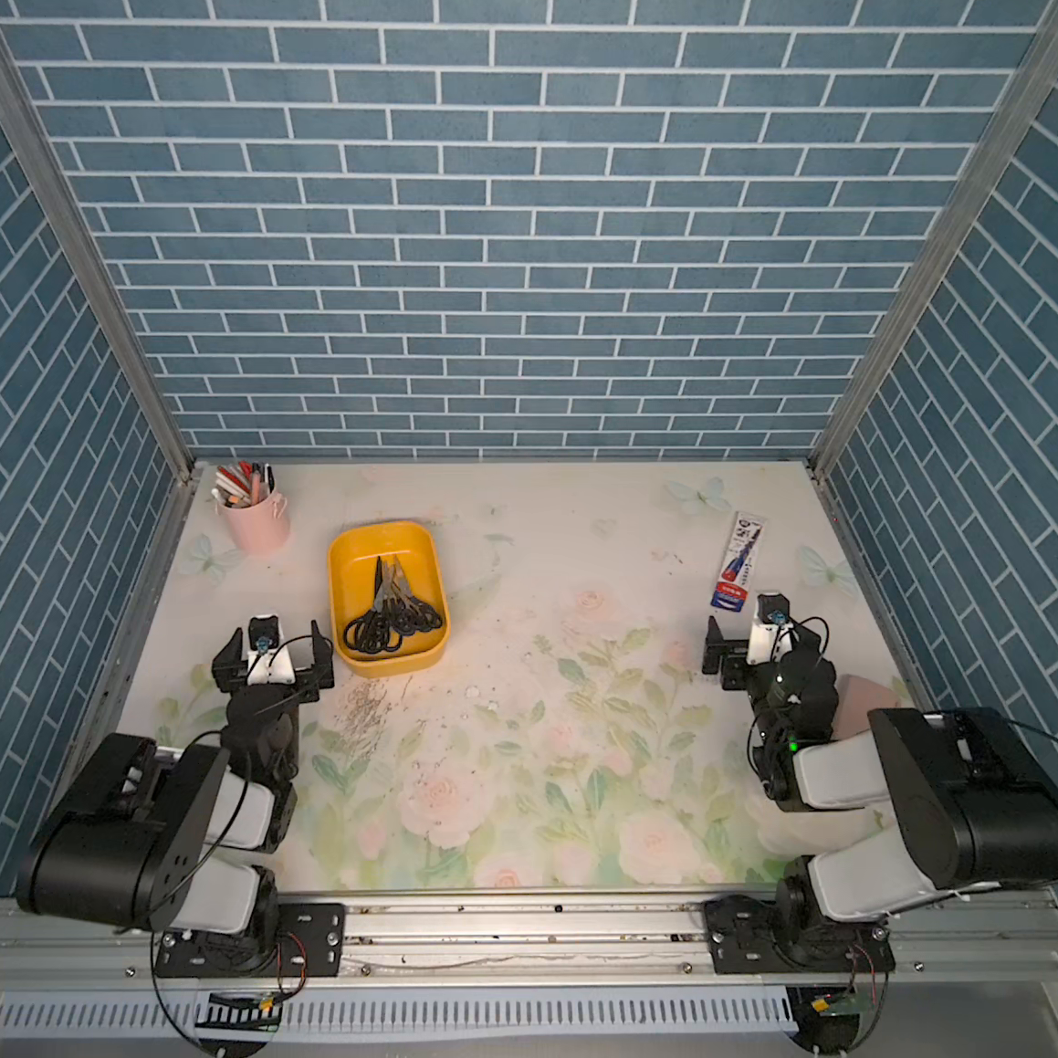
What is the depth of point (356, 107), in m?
0.815
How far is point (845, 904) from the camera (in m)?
0.612
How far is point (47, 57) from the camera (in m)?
0.776
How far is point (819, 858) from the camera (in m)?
0.657
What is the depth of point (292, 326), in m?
1.056
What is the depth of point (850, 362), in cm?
112.0
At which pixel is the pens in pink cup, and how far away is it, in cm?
(244, 484), 106.3 cm
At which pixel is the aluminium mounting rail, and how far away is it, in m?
(978, 935), 0.776 m
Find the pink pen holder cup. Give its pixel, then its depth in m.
(258, 527), 1.063 m
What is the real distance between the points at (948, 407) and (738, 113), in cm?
50.2
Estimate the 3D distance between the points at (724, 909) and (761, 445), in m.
0.804
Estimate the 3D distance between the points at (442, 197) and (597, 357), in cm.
35.5
